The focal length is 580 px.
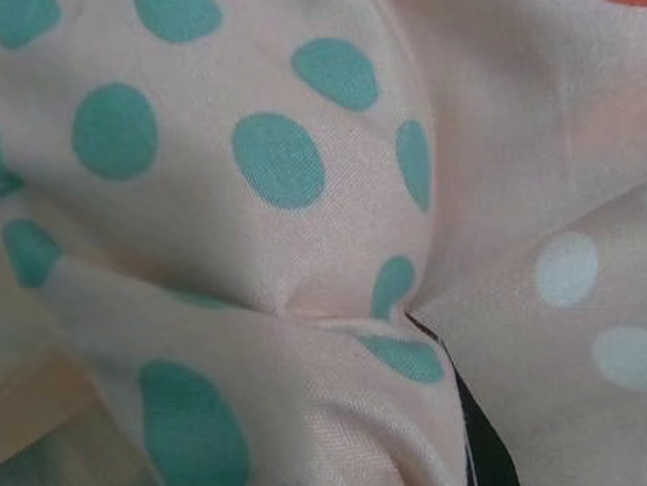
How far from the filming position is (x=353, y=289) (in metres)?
0.072

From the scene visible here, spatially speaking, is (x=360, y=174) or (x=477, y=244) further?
(x=477, y=244)

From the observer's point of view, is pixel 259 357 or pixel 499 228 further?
pixel 499 228

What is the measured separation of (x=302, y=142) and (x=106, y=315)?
0.104 ft

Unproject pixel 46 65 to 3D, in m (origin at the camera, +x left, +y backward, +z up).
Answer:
(0.037, -0.076, 0.024)

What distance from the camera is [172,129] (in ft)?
0.225

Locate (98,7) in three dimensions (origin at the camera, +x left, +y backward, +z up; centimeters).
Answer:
(3.0, -7.6, 3.1)

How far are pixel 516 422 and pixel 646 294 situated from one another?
0.033m

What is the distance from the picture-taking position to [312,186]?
70 millimetres

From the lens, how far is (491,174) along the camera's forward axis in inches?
3.78

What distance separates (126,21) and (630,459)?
0.094 m

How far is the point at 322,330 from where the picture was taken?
0.216 ft

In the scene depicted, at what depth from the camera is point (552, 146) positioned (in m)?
0.092

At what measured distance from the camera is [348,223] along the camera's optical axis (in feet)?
0.234

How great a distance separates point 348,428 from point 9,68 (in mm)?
67

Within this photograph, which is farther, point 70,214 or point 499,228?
point 499,228

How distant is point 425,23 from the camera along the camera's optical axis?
0.302 feet

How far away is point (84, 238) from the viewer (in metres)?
0.076

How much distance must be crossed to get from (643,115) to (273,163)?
6.1 cm

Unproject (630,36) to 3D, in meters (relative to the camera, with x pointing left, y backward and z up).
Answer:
(-0.045, -0.085, 0.030)
